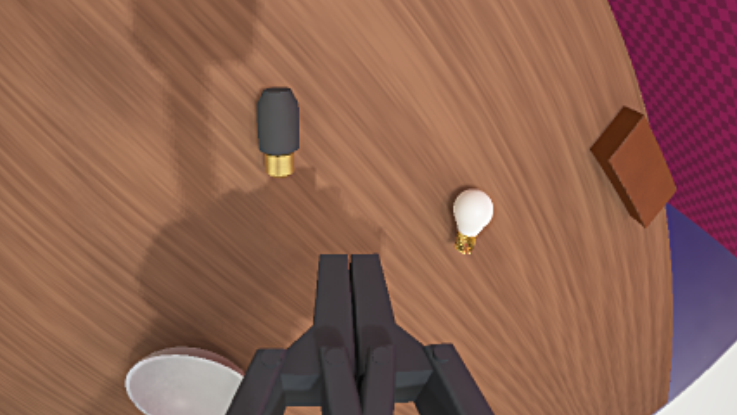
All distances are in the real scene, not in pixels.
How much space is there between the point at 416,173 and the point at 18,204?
0.24m

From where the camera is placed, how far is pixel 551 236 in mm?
260

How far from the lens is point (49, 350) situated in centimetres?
22.8

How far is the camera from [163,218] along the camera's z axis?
0.658ft

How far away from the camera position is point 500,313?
0.939 feet

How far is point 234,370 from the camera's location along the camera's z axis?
0.23 m

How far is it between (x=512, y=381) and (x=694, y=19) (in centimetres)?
54.0

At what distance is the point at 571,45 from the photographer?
0.20 meters

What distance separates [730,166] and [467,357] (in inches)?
24.07

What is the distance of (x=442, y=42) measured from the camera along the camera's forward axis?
187mm

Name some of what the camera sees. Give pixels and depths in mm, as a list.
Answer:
- bulb (471, 217): 212 mm
- box (635, 165): 221 mm
- plug (277, 130): 173 mm
- bowl (184, 388): 261 mm

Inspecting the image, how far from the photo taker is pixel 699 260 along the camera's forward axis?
1.88 meters

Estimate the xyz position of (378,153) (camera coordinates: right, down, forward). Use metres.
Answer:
(0.005, -0.028, 0.208)

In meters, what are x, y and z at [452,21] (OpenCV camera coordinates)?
(0.044, -0.092, 0.183)
